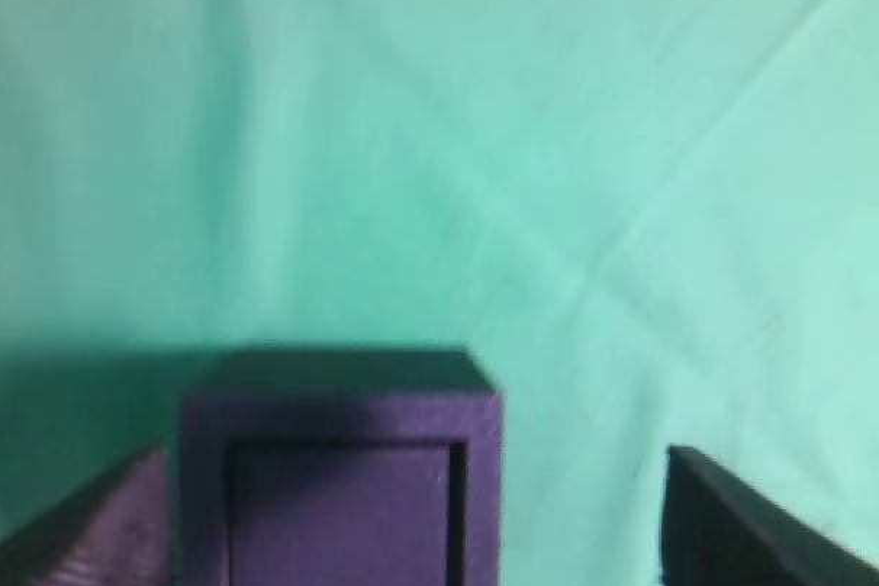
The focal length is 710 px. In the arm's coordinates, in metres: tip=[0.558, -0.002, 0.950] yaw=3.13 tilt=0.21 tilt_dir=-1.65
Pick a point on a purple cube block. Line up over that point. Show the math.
Purple cube block: at (340, 550)
Going straight down, the gripper lands at: (399, 279)
Offset right in the picture ≈ -0.016 m
Offset up in the picture ≈ -0.051 m
Picture right, in the arm's axes = (cos(yaw), sin(yaw)) = (cos(3.13), sin(3.13)) = (-1.000, 0.012)
Picture up, in the arm's axes = (-sin(yaw), cos(yaw)) = (-0.012, -1.000)
Move = offset right × picture right + offset up × picture up = -0.016 × (-1.000, 0.012) + (-0.051) × (-0.012, -1.000) = (0.017, 0.051) m
Target = tip + move = (0.558, -0.002) + (0.017, 0.051) = (0.575, 0.049) m
Length of the move = √(0.017² + 0.051²) = 0.054 m
Lined up before the move (within 0.02 m)? 0.054 ≥ 0.02, so no
